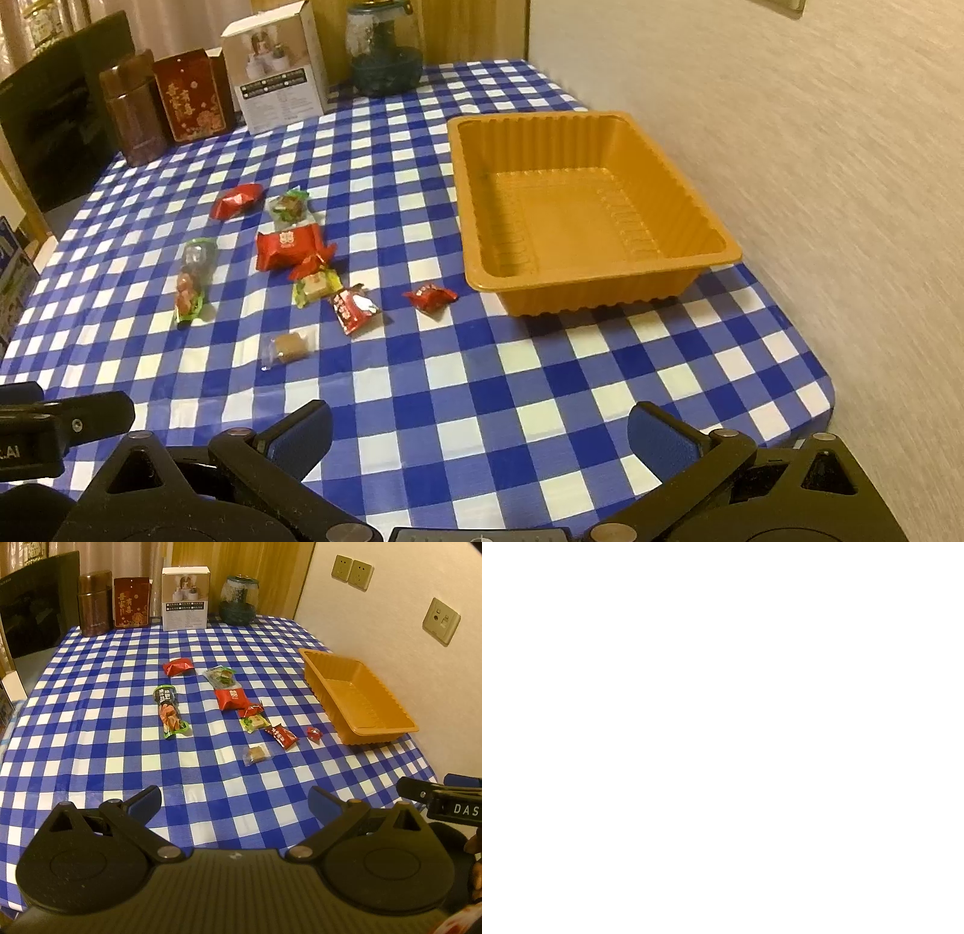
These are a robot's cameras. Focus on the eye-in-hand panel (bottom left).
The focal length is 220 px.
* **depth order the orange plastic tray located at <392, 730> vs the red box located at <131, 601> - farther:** the red box
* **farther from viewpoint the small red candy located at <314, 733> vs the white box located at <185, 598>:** the white box
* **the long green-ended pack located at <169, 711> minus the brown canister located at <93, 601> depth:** -117 millimetres
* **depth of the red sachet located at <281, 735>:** 360 millimetres
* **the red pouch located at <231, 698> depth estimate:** 387 millimetres
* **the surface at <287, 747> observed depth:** 352 millimetres
